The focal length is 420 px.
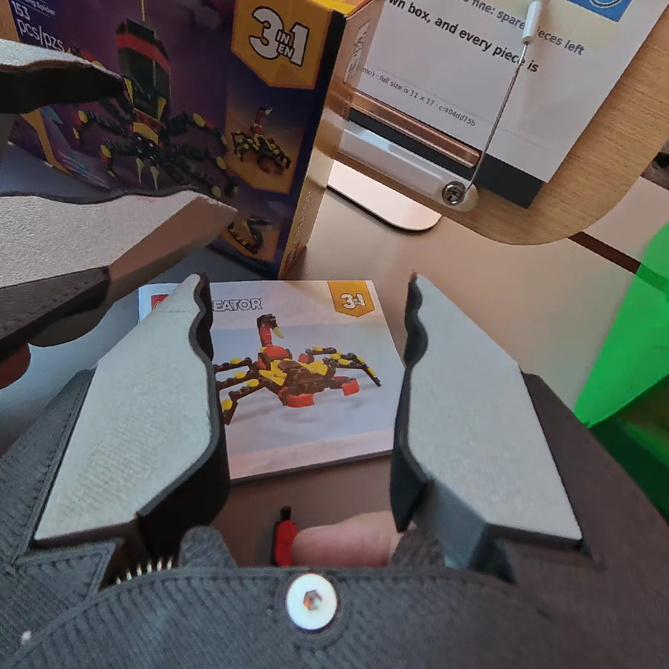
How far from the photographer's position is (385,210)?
0.299 m

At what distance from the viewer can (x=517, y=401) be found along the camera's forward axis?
0.087m

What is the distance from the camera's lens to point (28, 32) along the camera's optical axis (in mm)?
169

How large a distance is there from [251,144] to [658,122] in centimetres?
19.2

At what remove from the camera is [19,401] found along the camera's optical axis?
0.553 feet

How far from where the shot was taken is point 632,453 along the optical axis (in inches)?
7.78

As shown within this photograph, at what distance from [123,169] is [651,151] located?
266 millimetres

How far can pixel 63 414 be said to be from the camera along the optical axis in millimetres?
77

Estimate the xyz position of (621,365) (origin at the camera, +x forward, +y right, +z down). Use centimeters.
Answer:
(23.4, 15.1, 1.5)

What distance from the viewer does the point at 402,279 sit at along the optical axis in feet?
0.894

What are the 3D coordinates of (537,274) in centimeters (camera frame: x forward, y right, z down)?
(31.5, 14.7, -4.6)

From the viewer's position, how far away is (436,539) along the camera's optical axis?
62 mm

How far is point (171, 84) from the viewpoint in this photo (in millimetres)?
164

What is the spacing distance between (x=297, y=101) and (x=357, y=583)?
154mm

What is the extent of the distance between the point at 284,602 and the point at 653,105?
25.7 centimetres

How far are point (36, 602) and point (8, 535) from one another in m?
0.012

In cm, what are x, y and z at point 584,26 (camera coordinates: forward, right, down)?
(19.1, 11.3, -14.2)
